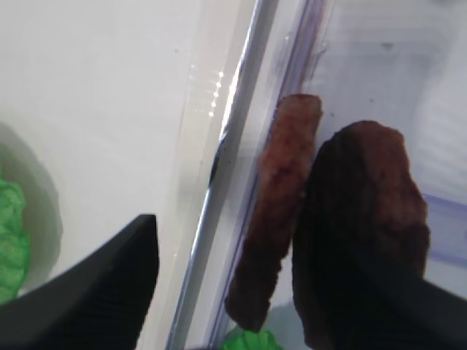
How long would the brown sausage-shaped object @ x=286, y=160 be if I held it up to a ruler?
~87 millimetres.

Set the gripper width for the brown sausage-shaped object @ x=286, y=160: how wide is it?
~12 millimetres.

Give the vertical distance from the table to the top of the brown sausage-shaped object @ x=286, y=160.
~94 millimetres.

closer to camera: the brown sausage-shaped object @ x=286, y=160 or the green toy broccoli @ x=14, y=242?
The brown sausage-shaped object.

